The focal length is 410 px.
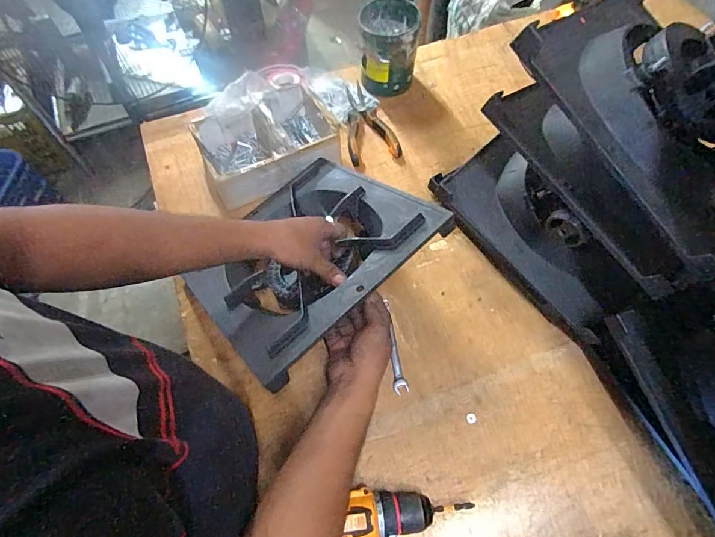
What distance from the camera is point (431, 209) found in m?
0.518

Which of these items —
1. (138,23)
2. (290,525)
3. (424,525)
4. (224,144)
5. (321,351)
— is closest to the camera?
(290,525)

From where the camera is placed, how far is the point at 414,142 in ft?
2.569

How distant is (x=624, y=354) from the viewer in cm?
52.8

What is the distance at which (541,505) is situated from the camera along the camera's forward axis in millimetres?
503

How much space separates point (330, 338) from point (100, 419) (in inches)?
12.66

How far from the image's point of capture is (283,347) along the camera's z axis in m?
0.455

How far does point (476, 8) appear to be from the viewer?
1.150 metres

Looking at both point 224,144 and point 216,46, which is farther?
point 216,46

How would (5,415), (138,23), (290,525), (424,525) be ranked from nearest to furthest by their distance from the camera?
(5,415) → (290,525) → (424,525) → (138,23)

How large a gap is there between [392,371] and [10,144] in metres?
1.790

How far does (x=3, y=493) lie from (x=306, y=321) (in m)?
0.279

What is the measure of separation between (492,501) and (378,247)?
34.1 centimetres

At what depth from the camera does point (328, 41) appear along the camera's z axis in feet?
7.307

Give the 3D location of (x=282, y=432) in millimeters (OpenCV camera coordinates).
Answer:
(-100, 217, 541)

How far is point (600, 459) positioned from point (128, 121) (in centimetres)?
186.6

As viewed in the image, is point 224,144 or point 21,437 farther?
point 224,144

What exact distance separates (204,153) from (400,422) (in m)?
0.518

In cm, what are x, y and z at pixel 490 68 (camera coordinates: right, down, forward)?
(27.6, -41.7, 88.3)

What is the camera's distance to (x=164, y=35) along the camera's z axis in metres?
1.813

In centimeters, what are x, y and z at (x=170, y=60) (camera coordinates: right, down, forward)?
(-85.1, -93.9, 188.7)

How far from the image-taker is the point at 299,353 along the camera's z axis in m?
0.446

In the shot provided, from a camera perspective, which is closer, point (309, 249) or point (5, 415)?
point (5, 415)
